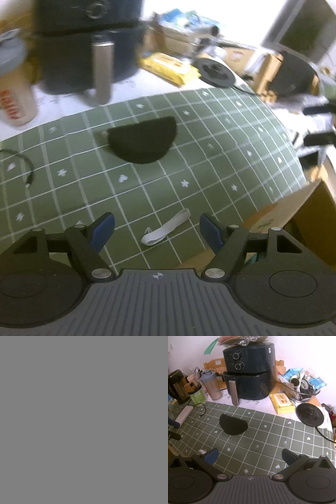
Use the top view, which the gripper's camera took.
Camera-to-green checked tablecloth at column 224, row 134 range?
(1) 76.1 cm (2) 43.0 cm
2
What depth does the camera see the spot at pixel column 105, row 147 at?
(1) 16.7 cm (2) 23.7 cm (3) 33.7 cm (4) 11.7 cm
3
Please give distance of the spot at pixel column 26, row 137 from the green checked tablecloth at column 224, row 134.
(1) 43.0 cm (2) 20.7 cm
1
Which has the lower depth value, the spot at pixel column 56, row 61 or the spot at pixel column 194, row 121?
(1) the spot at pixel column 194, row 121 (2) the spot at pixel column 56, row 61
2
